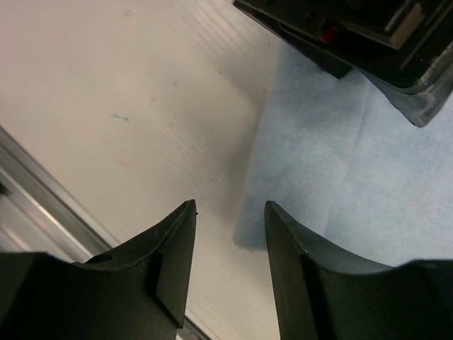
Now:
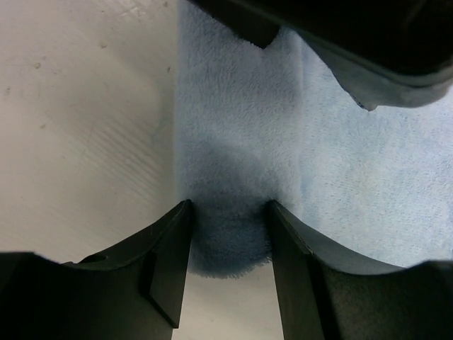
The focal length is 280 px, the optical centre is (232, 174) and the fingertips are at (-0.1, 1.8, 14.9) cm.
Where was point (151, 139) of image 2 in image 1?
[243, 142]
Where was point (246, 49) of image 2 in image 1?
[325, 78]
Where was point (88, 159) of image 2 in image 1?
[195, 150]
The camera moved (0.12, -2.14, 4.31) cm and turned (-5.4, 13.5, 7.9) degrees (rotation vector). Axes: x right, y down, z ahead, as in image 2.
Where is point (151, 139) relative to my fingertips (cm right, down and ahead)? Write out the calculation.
Match in image 1: (243, 142)
Lens distortion: small
Without the rotation = (243, 142) rotated by (5.4, -13.5, -7.9) degrees = (170, 117)
Disparity in y = 117 - 139 = -22 px
Pixels from centre = 117 - 174 = -57 px
Depth = (focal length × move down - pixels from centre × move ahead) / disparity = (280 × (-2.14) - (-57) × 4.31) / (-22) = (-599.2 - (-245.67)) / (-22) = -353.53 / (-22) = 16.1 cm
Right of the camera = (x - centre x) × depth / focal length = (151 - 232) × 16.1 / 280 = -4.7 cm
Down from the camera = (y - centre y) × depth / focal length = (139 - 174) × 16.1 / 280 = -2.0 cm
From the fingertips = (right, down, depth) - fingertips = (-4.7, -2.0, 16.1) - (-0.1, 1.8, 14.9) = (-4.6, -3.8, 1.2) cm
If I closed now, would that point be between the fingertips? no
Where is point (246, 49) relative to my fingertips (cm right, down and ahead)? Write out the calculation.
Match in image 1: (325, 78)
Lens distortion: small
Without the rotation = (325, 78) rotated by (5.4, -13.5, -7.9) degrees = (243, 45)
Disparity in y = 45 - 49 = -4 px, too small to triangulate
Depth ≈ 14.1 cm
Right of the camera = (x - centre x) × depth / focal length = (246 - 232) × 14.1 / 280 = 0.7 cm
Down from the camera = (y - centre y) × depth / focal length = (49 - 174) × 14.1 / 280 = -6.3 cm
From the fingertips = (right, down, depth) - fingertips = (0.7, -6.3, 14.1) - (-0.1, 1.8, 14.9) = (0.8, -8.1, -0.8) cm
If I closed now, would that point be between the fingertips? no
